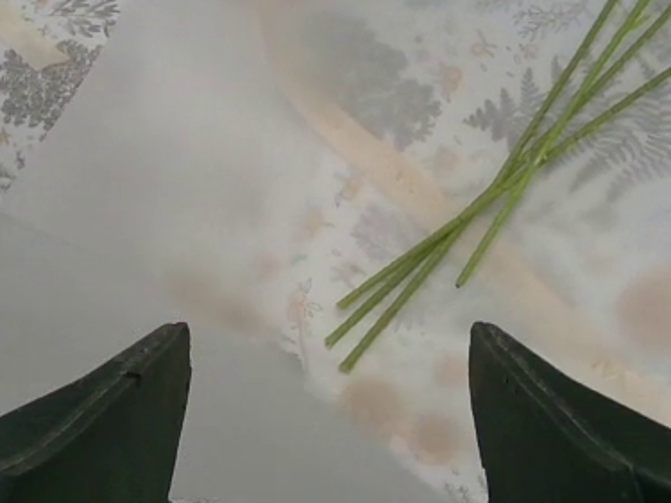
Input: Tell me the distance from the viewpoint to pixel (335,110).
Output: Pixel (335,110) sits about 478 mm away.
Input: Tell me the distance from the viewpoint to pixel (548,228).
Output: Pixel (548,228) sits about 414 mm away.
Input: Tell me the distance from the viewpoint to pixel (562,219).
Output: Pixel (562,219) sits about 413 mm away.
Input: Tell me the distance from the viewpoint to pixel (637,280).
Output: Pixel (637,280) sits about 392 mm away.
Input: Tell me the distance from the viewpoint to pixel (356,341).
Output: Pixel (356,341) sits about 427 mm away.
